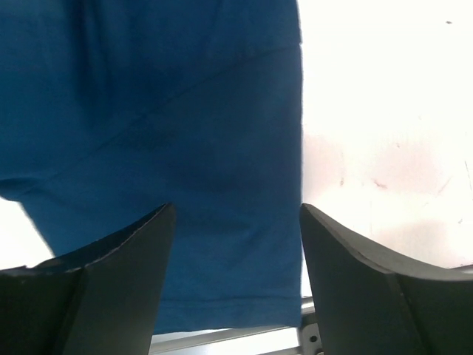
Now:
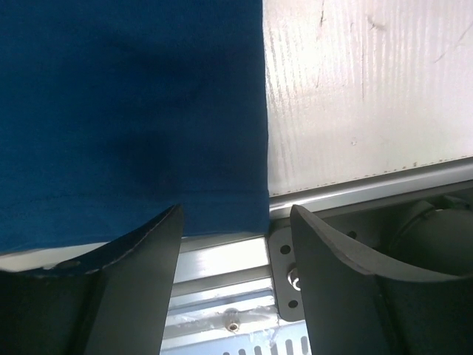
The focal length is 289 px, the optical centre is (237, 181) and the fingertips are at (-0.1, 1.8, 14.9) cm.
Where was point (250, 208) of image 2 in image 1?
[285, 309]
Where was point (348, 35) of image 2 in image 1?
[360, 192]
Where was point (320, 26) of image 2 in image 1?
[341, 187]
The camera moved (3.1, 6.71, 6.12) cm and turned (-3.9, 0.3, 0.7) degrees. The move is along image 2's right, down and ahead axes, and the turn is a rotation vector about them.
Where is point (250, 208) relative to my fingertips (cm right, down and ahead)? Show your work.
Same point in image 1: (285, 309)
Lens distortion: small
Corrected for the turn = (285, 309) rotated by (3.9, -0.3, -0.7) degrees = (284, 285)
Parallax in y = 285 - 208 = 77 px
Pixels from centre = 285 - 181 = 104 px
Depth = (focal length * move down - pixels from centre * move ahead) / parallax = (289 * 6.71 - 104 * 6.12) / 77 = (1939.19 - 636.48) / 77 = 1302.71 / 77 = 16.9 cm
Right of the camera = (x - centre x) * depth / focal length = (250 - 237) * 16.9 / 289 = 0.8 cm
Down from the camera = (y - centre y) * depth / focal length = (208 - 181) * 16.9 / 289 = 1.6 cm
Offset = (right, down, depth) - fingertips = (0.8, 1.6, 16.9) - (-0.1, 1.8, 14.9) = (0.9, -0.2, 2.0) cm
Between the fingers? maybe
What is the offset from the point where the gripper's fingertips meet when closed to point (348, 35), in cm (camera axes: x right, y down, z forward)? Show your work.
Same point in image 1: (360, 192)
Lens distortion: small
Corrected for the turn = (360, 192) rotated by (3.9, -0.3, -0.7) degrees = (358, 171)
Parallax in y = 171 - 35 = 136 px
Pixels from centre = 171 - 181 = -10 px
Depth = (focal length * move down - pixels from centre * move ahead) / parallax = (289 * 6.71 - (-10) * 6.12) / 136 = (1939.19 - (-61.2)) / 136 = 2000.39 / 136 = 14.7 cm
Right of the camera = (x - centre x) * depth / focal length = (348 - 237) * 14.7 / 289 = 5.6 cm
Down from the camera = (y - centre y) * depth / focal length = (35 - 181) * 14.7 / 289 = -7.4 cm
Offset = (right, down, depth) - fingertips = (5.6, -7.4, 14.7) - (-0.1, 1.8, 14.9) = (5.7, -9.2, -0.2) cm
Between the fingers? no
